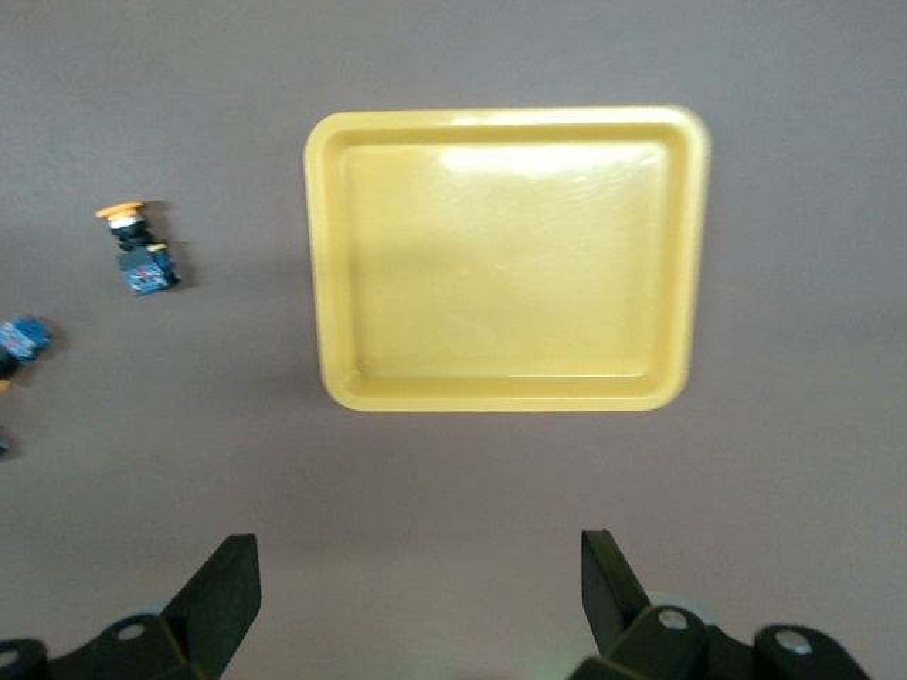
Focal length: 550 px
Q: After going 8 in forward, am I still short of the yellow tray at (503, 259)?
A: Yes
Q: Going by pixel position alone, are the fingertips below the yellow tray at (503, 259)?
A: Yes
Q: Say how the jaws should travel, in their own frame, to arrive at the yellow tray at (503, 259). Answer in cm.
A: 5.7 to the right, 9.5 up, 34.7 forward
